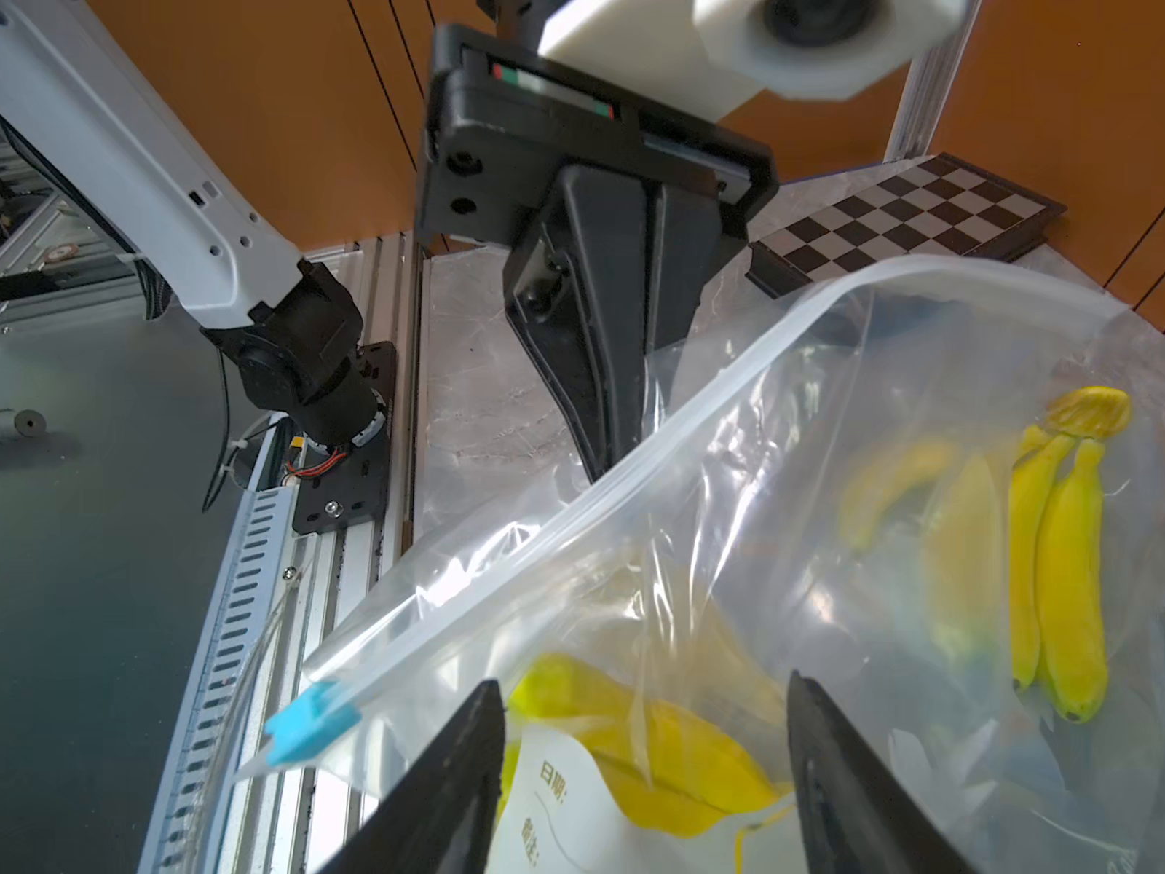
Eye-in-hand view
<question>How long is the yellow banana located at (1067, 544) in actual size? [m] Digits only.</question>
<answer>0.147</answer>
